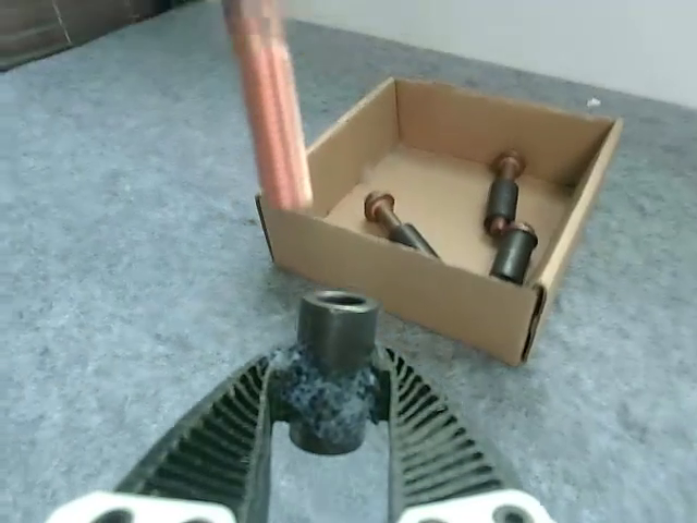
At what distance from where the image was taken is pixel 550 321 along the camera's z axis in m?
0.250

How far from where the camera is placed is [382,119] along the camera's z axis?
34.4 centimetres

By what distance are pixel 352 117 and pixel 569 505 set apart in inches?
9.34

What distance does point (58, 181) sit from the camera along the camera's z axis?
380 millimetres

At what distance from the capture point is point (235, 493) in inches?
3.13

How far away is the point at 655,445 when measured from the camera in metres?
0.201

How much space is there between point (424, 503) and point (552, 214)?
26.4 cm

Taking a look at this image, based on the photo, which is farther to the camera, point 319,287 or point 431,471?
point 319,287

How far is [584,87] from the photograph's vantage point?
16.75 inches

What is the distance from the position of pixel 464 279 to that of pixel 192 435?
148 mm

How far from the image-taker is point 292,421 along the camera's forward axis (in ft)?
0.351

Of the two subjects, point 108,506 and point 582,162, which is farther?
point 582,162

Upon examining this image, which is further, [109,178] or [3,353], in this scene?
[109,178]

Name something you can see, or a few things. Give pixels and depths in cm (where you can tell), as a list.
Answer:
- sleeve (334,349): 10.4 cm
- bolt (272,108)
- box (403,289): 24.1 cm

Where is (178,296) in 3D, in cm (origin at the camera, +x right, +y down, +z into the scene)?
(-10.4, 2.0, 28.1)

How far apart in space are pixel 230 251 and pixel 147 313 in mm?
61

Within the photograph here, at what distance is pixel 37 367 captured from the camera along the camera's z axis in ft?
0.827

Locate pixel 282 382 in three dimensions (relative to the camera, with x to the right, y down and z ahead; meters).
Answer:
(-0.017, 0.027, 0.108)
